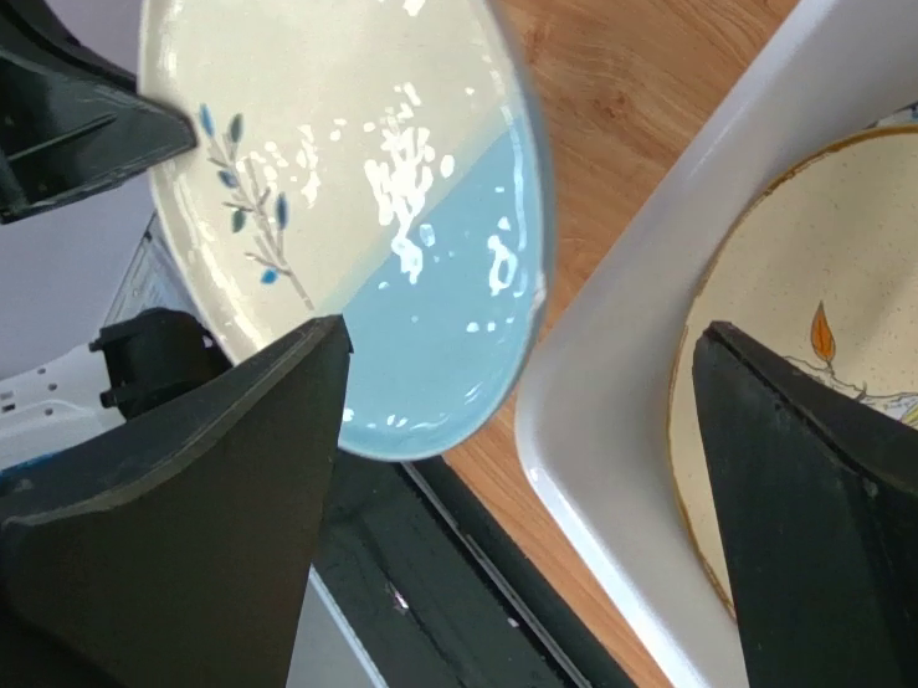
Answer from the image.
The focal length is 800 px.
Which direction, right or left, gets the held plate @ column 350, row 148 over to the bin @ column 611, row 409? Right
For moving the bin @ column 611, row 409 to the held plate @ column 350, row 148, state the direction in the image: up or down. Up
